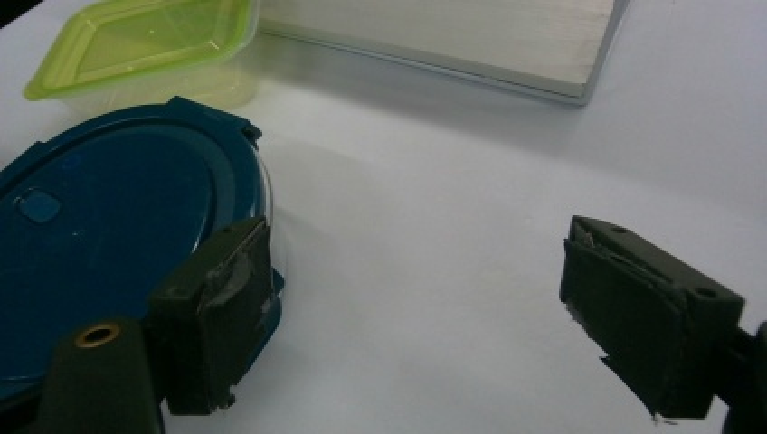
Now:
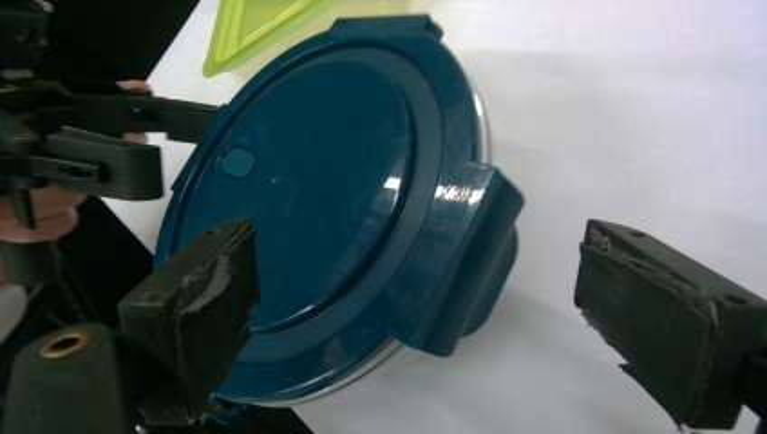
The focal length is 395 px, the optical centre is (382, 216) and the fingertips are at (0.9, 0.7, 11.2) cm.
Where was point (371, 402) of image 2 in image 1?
out of view
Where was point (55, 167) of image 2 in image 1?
out of view
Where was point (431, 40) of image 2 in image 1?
[244, 142]
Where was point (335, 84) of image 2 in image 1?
[156, 156]
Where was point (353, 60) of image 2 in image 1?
[177, 140]
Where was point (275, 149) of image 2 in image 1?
[84, 202]
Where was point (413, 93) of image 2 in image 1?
[221, 181]
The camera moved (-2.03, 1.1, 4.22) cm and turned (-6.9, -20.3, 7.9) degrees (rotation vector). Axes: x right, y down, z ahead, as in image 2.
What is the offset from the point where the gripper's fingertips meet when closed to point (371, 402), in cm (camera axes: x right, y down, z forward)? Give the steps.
In image 1: out of view, so can't triangulate
Depth ≈ 16.9 cm
Right of the camera = (x - centre x) · depth / focal length = (371 - 382) · 16.9 / 395 = -0.5 cm
Down from the camera = (y - centre y) · depth / focal length = (402 - 216) · 16.9 / 395 = 8.0 cm
From the fingertips = (right, down, depth) - fingertips = (-0.5, 8.0, 16.9) - (0.9, 0.7, 11.2) = (-1.4, 7.3, 5.7) cm
Would closing now pinch that exact spot? no
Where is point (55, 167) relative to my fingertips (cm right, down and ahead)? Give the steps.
In image 1: out of view, so can't triangulate
Depth ≈ 15.4 cm
Right of the camera ≈ -12.9 cm
Down from the camera ≈ -1.9 cm
From the fingertips = (right, down, depth) - fingertips = (-12.9, -1.9, 15.4) - (0.9, 0.7, 11.2) = (-13.8, -2.6, 4.2) cm
Would closing now pinch that exact spot? no
